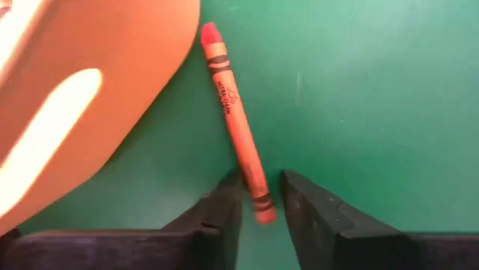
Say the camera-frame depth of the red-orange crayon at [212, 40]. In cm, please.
9.3

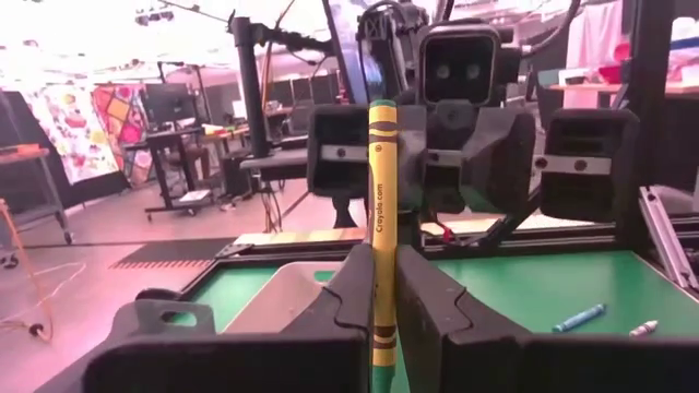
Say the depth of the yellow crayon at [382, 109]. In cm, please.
10.8

